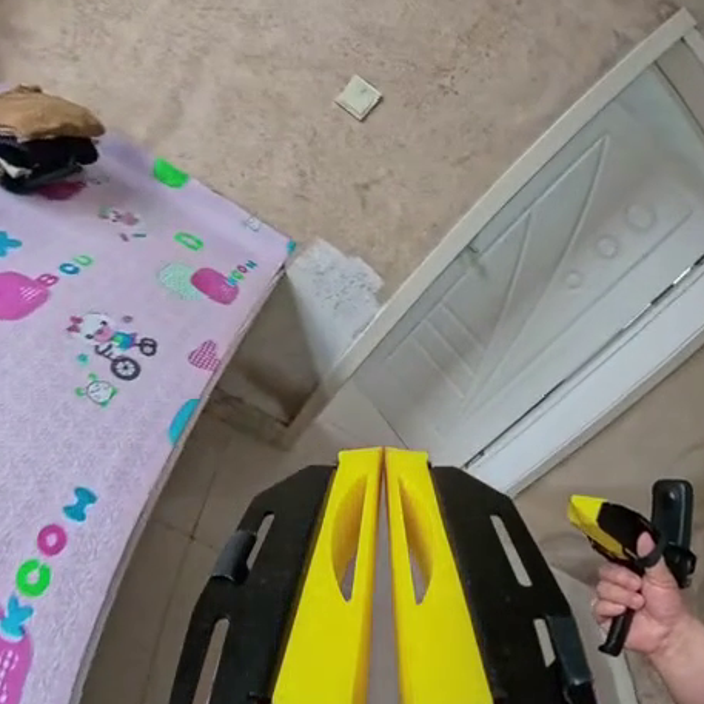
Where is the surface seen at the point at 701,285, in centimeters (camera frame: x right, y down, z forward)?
(145.1, -36.9, 148.7)

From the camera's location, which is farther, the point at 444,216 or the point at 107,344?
the point at 444,216

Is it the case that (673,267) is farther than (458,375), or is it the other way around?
(458,375)

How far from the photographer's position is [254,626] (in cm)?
6.6

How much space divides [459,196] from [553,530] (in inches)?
67.91

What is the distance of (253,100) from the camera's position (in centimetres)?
121.0

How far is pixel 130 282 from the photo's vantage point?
2.970 feet

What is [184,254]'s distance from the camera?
1.140 metres

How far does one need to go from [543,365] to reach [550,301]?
0.315 meters

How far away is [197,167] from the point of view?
132.0 cm

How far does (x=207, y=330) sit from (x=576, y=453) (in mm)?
1622

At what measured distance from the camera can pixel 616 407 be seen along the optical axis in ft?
5.217

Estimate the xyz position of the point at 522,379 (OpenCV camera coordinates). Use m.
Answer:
(0.845, 0.115, 2.054)

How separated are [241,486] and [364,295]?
0.814m

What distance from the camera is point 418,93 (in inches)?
45.74

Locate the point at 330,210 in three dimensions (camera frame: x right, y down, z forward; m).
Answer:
(-0.072, -0.449, 1.368)

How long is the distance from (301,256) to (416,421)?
4.219ft

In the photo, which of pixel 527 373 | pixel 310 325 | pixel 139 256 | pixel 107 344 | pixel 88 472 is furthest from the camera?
pixel 527 373

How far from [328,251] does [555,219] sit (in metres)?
1.030

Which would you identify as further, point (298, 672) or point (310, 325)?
point (310, 325)

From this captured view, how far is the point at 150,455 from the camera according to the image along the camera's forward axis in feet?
1.983

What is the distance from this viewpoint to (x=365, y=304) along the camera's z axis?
1.505 metres

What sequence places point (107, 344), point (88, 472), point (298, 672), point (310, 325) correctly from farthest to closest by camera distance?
point (310, 325) → point (107, 344) → point (88, 472) → point (298, 672)
